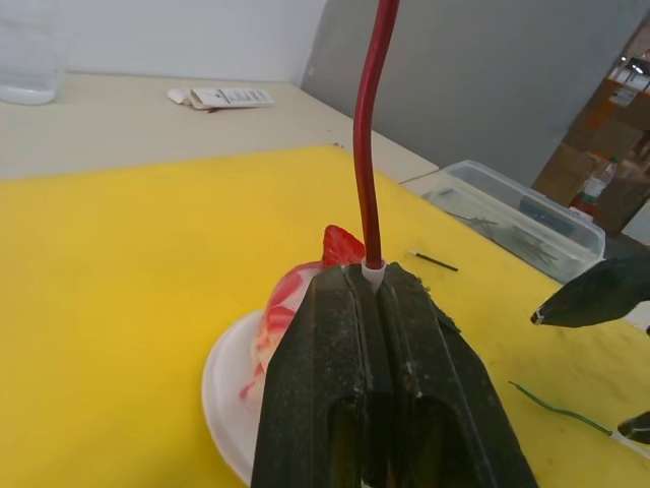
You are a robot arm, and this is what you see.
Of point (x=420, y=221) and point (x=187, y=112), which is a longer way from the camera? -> point (x=187, y=112)
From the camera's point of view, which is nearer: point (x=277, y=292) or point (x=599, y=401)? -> point (x=277, y=292)
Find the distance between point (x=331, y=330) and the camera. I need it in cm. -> 7
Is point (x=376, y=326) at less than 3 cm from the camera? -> No.
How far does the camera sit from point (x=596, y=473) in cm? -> 24
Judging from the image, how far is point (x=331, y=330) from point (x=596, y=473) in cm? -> 26
